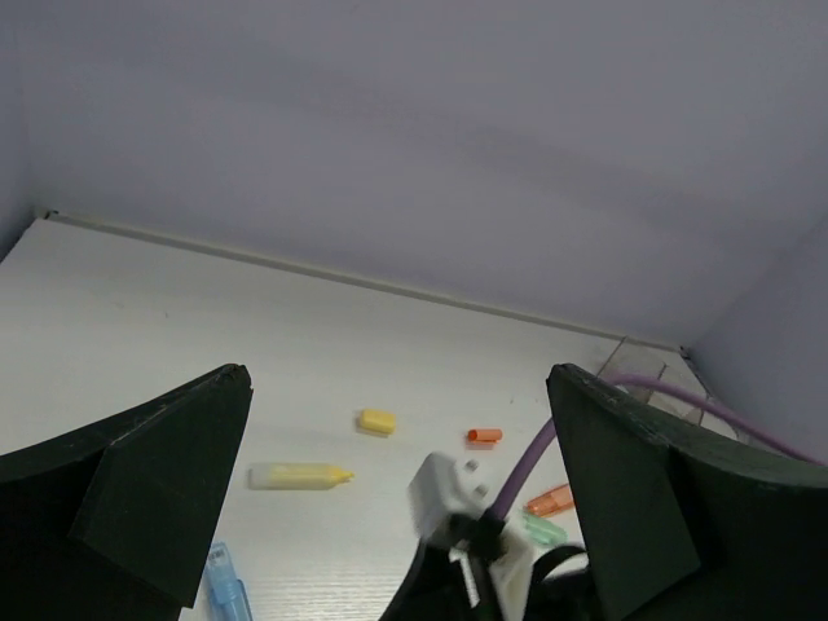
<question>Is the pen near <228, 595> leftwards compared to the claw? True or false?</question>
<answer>True.</answer>
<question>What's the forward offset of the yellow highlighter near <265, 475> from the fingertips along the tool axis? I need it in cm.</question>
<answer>10.7 cm.</answer>
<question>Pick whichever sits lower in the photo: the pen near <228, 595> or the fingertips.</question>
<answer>The pen near <228, 595>.</answer>
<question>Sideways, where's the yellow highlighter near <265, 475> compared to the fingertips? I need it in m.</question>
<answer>0.140 m left.</answer>
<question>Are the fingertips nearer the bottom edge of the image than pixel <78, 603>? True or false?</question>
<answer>False.</answer>
